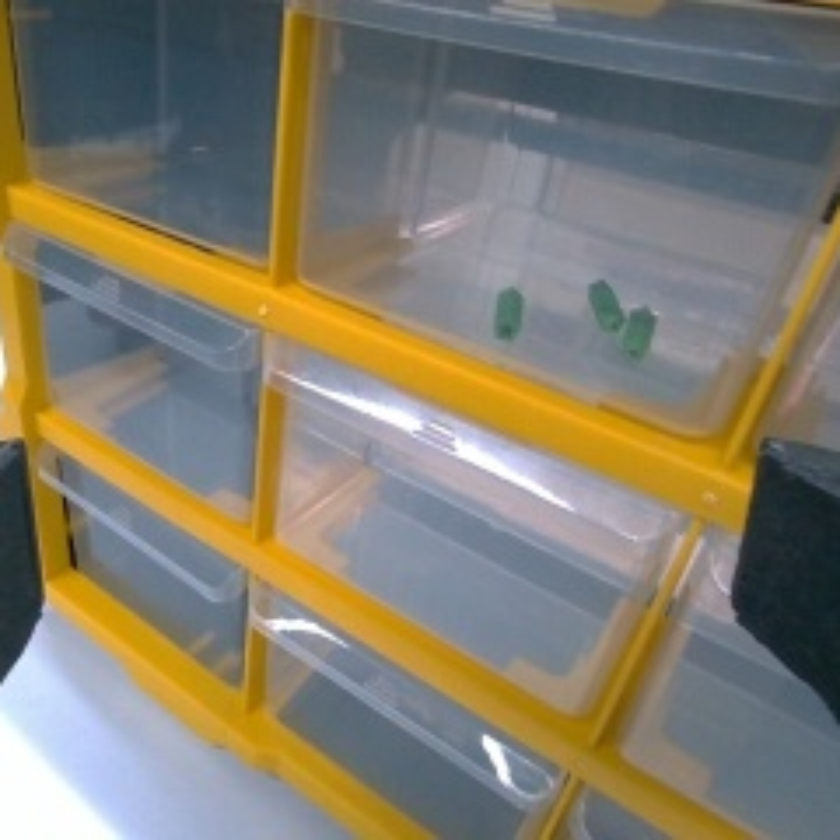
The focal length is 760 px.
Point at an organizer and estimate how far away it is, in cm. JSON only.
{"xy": [575, 162], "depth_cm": 15.4}
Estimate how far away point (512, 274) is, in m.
0.172
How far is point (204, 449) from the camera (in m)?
0.263
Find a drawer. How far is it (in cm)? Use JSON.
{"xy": [127, 327], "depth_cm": 26.3}
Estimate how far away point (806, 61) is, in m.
0.118
